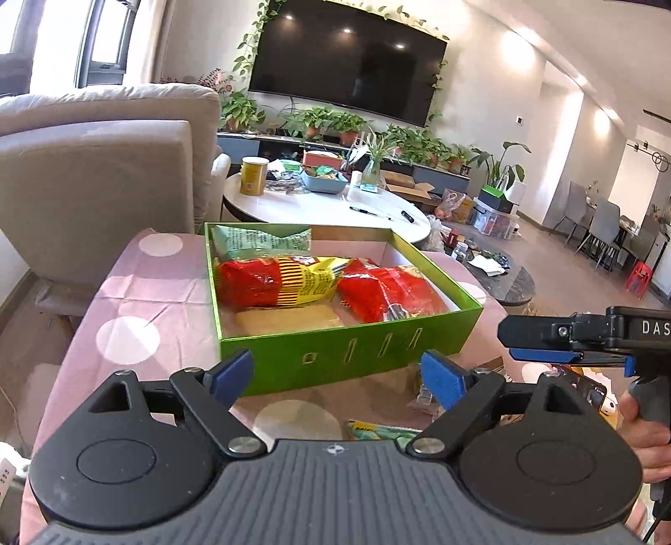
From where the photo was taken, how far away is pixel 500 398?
0.085 metres

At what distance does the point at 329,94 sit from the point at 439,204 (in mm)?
1369

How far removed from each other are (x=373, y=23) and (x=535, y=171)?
289.7cm

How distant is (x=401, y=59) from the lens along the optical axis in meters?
2.199

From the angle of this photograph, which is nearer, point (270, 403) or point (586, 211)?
point (270, 403)

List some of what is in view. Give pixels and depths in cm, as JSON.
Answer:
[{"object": "pink dotted tablecloth", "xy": [126, 302], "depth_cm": 30.1}, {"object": "yellow can", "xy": [254, 175], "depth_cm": 94.5}, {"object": "beige sofa", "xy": [96, 168], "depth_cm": 39.5}, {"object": "red bag", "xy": [390, 294], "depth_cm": 32.6}, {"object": "green snack bag", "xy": [260, 241], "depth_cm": 36.2}, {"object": "dark low table", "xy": [503, 277], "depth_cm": 107.7}]

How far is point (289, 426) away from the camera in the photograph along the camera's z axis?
0.766ft

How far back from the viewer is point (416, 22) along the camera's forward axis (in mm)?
2004

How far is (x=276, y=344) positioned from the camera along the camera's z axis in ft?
0.747

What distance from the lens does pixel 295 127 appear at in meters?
2.295

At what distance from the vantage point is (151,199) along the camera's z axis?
0.493 m

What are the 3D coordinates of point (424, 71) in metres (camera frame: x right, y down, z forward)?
(0.801, -1.891, 2.301)

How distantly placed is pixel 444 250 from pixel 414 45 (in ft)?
7.460

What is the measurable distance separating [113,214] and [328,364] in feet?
1.716

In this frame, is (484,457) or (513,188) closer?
(484,457)

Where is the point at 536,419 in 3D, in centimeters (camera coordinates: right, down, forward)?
(5.1, 3.5, 6.2)

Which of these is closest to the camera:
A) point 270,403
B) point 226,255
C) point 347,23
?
point 270,403

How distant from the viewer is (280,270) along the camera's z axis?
0.296 m
